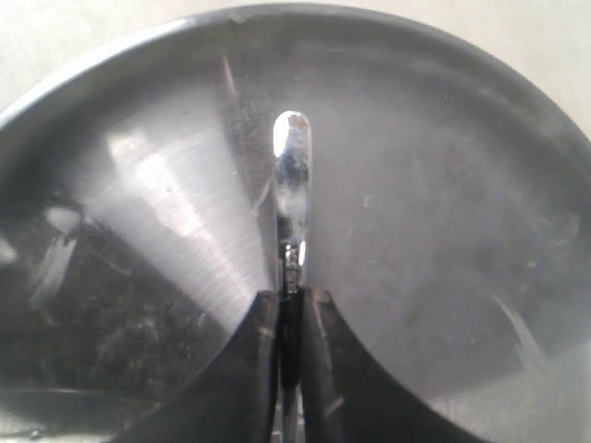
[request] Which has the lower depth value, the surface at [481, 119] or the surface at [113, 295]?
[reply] the surface at [113, 295]
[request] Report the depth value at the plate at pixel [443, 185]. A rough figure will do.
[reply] approx. 6 in
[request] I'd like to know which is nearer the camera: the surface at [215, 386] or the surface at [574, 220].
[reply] the surface at [215, 386]
